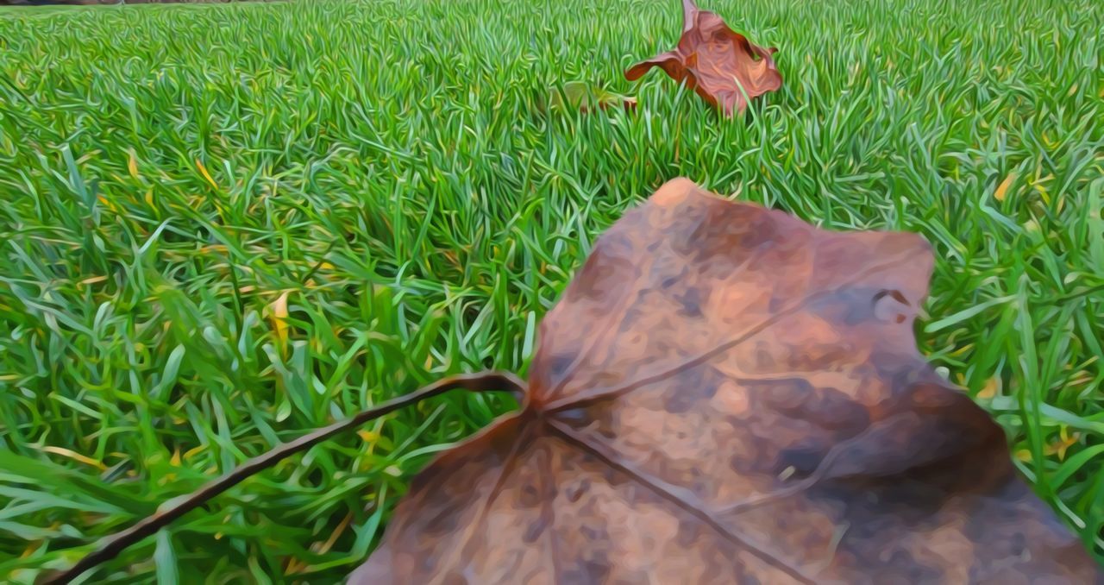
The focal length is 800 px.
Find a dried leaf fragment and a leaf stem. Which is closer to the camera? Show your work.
Dried leaf fragment: at (587, 98), depth ~ 52.1 cm
Leaf stem: at (279, 455), depth ~ 16.5 cm
Depths: 16.5 < 52.1
Closer: leaf stem
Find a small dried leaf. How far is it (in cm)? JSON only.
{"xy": [731, 427], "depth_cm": 16.7}
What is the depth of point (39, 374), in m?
0.25
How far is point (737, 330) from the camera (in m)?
0.18
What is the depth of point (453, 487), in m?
0.17
